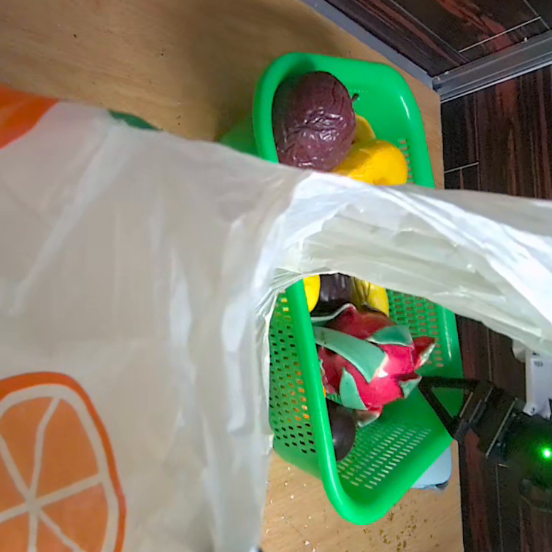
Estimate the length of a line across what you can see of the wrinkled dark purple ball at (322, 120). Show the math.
Real size ≈ 6.4 cm
Edge pixels: (273, 125), (354, 118)
Size in the image = √((354 - 273)² + (125 - 118)²) = 81 px
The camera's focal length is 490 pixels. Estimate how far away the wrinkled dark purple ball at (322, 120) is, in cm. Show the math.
Distance = focal length · real size / size in the image = 490 · 6.4 / 81 = 38.7 cm
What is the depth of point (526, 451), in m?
0.476
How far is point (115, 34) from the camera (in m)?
0.394
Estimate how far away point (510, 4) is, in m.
0.635
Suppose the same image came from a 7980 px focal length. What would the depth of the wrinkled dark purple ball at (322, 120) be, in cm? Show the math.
Distance = focal length · real size / size in the image = 7980 · 6.4 / 81 = 630.5 cm
